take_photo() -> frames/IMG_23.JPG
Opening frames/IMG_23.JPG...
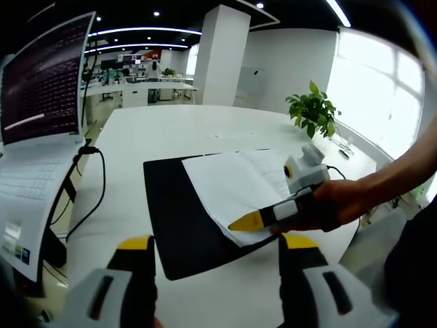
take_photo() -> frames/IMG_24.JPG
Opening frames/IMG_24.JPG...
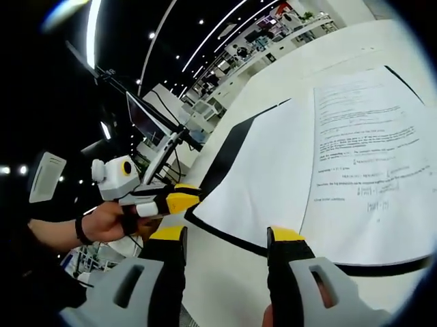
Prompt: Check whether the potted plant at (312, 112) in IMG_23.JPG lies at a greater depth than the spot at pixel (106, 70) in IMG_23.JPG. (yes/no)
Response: no

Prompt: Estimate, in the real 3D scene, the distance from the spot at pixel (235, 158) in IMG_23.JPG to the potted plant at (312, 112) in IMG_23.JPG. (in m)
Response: 0.72 m

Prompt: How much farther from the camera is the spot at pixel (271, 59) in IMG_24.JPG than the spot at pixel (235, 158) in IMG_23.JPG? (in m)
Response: 3.85 m

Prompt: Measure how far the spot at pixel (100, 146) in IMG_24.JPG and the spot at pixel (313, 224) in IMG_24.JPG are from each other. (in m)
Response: 1.89 m

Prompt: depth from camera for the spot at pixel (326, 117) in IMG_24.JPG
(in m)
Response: 0.16 m

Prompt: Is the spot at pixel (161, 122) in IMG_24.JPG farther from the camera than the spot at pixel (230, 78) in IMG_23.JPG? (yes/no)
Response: no

